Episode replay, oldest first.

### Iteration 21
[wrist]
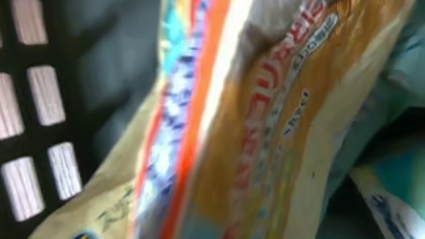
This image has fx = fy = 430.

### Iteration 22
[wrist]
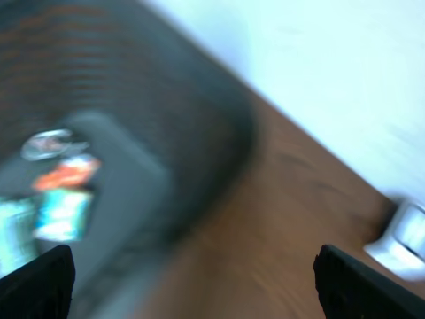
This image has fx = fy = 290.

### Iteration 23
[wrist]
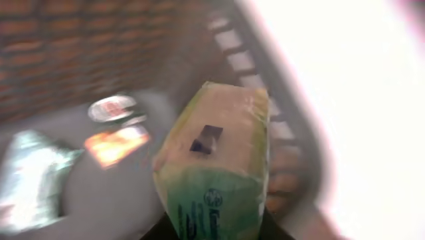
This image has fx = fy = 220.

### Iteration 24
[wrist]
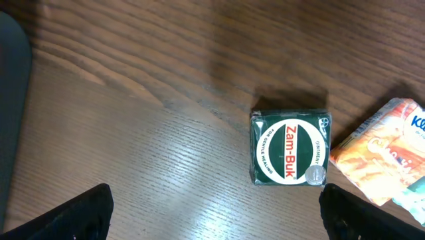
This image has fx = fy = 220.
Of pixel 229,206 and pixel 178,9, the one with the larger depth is pixel 229,206.
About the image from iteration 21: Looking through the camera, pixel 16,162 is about 18.2 cm away.
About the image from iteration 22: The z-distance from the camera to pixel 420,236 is 57.1 cm.
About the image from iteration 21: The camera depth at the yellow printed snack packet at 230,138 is 8.6 cm.
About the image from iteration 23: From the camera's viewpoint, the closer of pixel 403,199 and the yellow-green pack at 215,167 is the yellow-green pack at 215,167.
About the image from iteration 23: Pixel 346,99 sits 48.2 cm from the camera.
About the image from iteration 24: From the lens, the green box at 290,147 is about 17.4 cm away.
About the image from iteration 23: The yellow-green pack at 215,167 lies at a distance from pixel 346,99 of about 52.0 cm.
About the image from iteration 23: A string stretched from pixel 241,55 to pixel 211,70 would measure 6.1 cm.
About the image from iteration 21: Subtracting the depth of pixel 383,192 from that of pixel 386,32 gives -3.4 cm.
